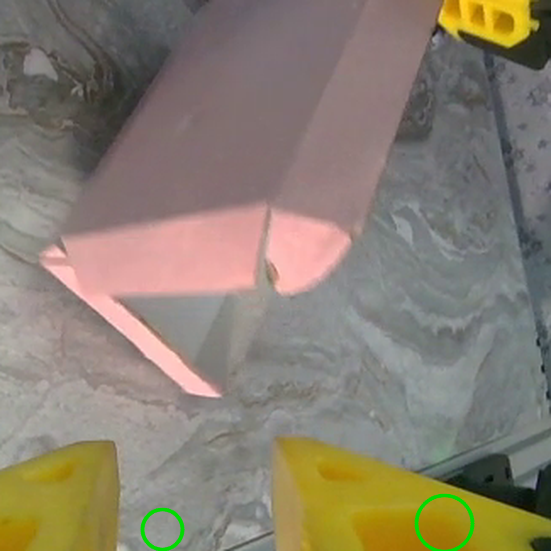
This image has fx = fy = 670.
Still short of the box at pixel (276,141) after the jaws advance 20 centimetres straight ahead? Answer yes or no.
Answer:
No
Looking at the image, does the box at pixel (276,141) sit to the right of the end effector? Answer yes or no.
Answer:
Yes
